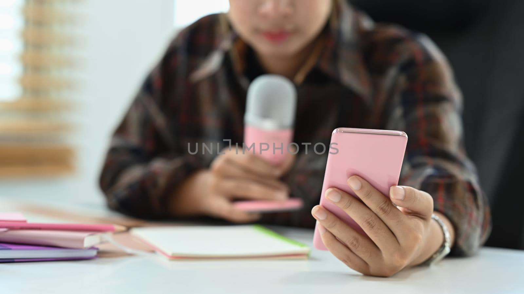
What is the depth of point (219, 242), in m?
1.30
